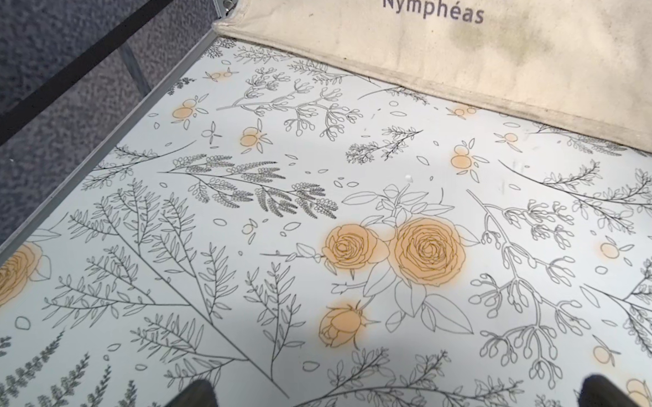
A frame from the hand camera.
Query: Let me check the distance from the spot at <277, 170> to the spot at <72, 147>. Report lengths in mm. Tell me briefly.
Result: roughly 182 millimeters
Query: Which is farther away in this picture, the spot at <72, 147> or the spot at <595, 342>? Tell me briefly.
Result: The spot at <72, 147>, by depth.
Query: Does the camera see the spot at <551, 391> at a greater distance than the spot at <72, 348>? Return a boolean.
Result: false
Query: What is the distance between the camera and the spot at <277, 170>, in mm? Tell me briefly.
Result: Somewhere near 238 millimeters.
